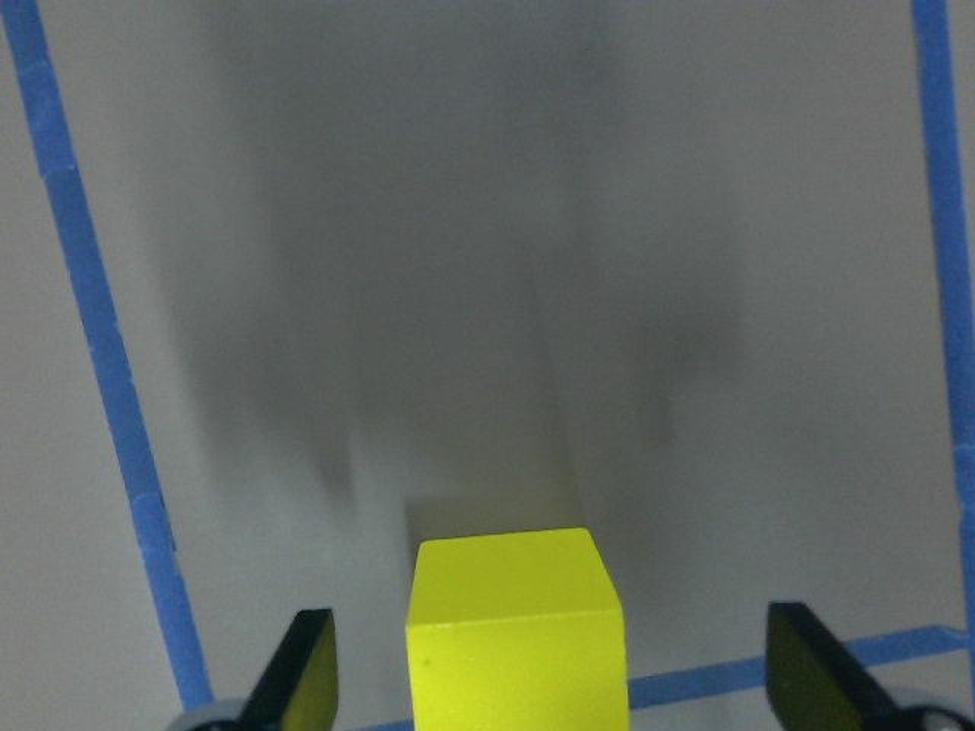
> depth of the small bright yellow cube @ (520,634)
In cm, please. No need to be exact.
It's about 16 centimeters away.
